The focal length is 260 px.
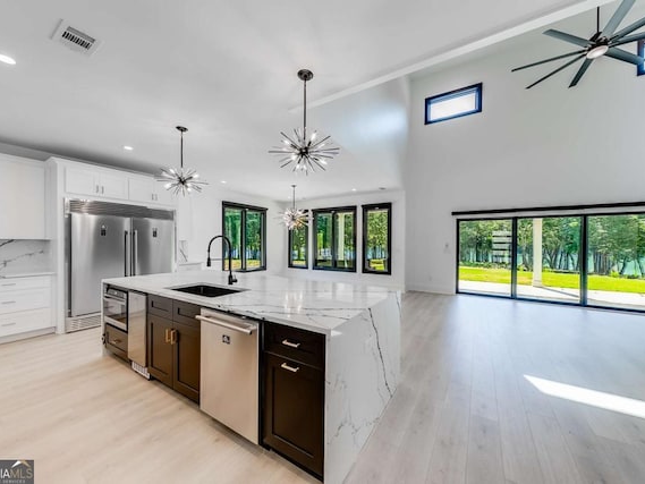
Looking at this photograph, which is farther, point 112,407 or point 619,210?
point 619,210

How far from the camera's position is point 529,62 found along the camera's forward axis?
19.7 feet

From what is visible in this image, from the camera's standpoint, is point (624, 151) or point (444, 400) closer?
point (444, 400)

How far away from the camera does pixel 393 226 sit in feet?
22.9

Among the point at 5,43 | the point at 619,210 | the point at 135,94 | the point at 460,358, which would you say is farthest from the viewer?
the point at 619,210

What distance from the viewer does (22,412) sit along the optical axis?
6.58ft

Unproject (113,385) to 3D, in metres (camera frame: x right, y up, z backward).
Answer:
(-1.89, -1.31, -2.37)

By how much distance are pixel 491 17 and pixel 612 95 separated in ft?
20.2

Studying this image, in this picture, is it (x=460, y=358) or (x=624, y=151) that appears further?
(x=624, y=151)

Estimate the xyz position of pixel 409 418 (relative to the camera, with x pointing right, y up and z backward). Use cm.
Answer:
(68, -137, -199)

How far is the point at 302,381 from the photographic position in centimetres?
146

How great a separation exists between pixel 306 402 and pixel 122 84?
2899 millimetres

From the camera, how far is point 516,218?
6.02m

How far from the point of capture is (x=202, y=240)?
6156 millimetres

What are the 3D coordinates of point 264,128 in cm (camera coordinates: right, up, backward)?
(-69, 136, -312)

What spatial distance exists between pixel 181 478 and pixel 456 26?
128 inches

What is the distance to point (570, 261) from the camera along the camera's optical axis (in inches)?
218

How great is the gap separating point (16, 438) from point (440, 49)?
403 centimetres

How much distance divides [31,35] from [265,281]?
8.06ft

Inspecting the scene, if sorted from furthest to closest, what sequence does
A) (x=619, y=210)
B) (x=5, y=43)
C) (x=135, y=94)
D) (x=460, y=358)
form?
(x=619, y=210) > (x=460, y=358) > (x=135, y=94) > (x=5, y=43)

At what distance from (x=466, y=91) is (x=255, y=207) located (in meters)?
6.50

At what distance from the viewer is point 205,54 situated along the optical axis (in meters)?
1.94

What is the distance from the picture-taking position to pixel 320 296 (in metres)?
2.11
